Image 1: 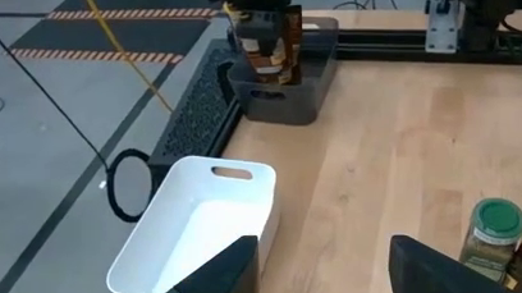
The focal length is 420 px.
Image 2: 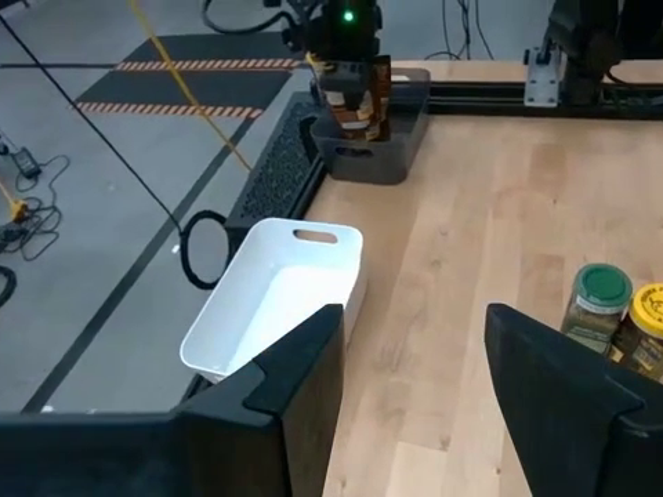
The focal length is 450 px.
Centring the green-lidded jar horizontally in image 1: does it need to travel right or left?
left
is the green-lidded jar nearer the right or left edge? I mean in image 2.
right
